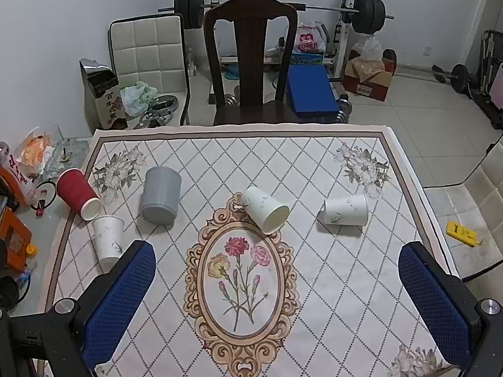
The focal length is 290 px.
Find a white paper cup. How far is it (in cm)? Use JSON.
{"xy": [269, 213], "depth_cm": 56.3}
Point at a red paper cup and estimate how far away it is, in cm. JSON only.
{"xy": [73, 187], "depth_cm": 56.0}
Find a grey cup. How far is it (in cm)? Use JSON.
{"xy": [160, 196], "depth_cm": 56.4}
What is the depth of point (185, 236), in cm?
58.6
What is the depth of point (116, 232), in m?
0.521
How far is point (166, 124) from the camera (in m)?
1.292
